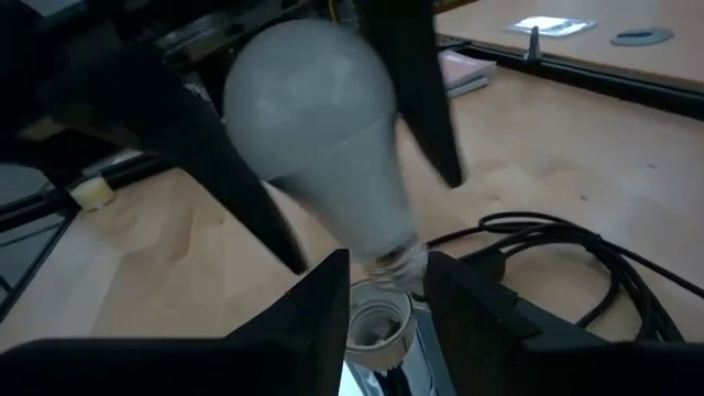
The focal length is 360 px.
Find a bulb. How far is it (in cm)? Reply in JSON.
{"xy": [311, 100], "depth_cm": 10.1}
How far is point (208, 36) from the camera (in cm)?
11.1
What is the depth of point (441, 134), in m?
0.110
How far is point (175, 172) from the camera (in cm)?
59.0
